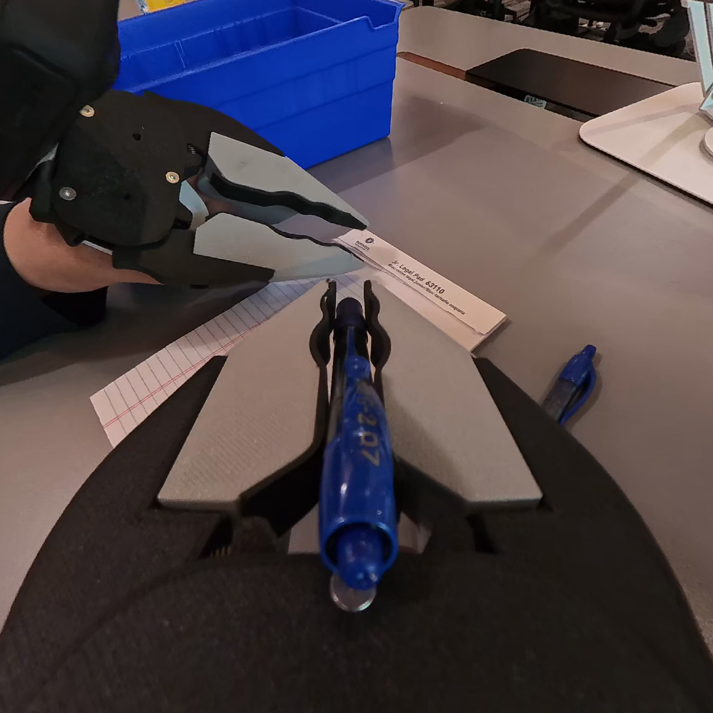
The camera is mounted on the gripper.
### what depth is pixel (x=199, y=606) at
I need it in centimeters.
Approximately 5.1 cm

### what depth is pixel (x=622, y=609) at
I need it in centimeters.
Approximately 5.5 cm

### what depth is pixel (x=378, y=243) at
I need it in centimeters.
Approximately 27.0 cm

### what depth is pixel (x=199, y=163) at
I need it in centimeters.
Approximately 18.1 cm

